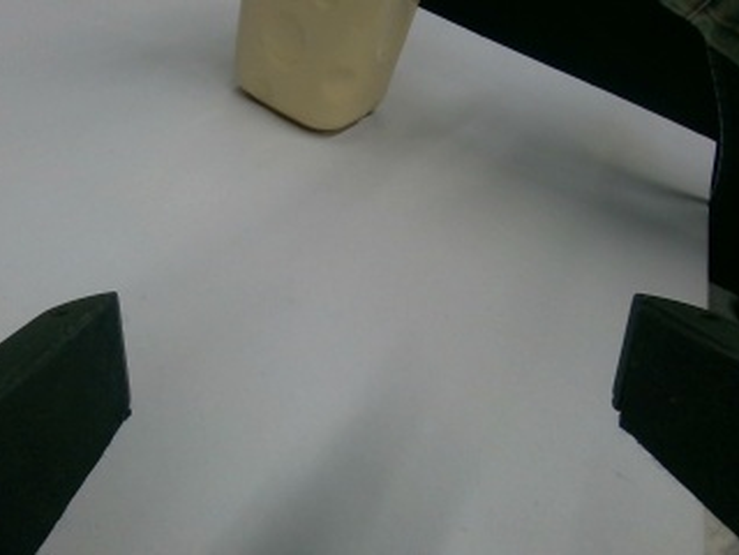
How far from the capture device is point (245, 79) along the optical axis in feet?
0.97

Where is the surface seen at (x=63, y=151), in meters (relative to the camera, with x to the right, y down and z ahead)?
(-0.145, -0.060, 0.224)

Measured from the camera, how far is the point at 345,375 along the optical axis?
0.19m

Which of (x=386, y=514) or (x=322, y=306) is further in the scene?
(x=322, y=306)

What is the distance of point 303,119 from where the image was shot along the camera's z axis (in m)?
0.29

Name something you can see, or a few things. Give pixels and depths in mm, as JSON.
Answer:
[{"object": "cup", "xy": [329, 56], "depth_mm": 264}]

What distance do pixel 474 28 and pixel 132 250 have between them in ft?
1.63

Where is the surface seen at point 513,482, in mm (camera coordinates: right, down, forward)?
(50, 72, 181)

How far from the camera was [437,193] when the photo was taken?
0.30m

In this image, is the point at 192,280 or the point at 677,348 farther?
the point at 192,280

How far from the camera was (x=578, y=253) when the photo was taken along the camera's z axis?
29.8cm

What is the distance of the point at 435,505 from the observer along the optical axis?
0.17 meters

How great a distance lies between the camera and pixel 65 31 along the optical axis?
0.30 meters

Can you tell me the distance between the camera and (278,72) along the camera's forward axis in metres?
0.28

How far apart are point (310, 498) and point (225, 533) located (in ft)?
0.09

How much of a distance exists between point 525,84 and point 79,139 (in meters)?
0.38

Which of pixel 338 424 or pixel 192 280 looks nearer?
pixel 338 424

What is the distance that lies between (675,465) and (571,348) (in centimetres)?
16.2
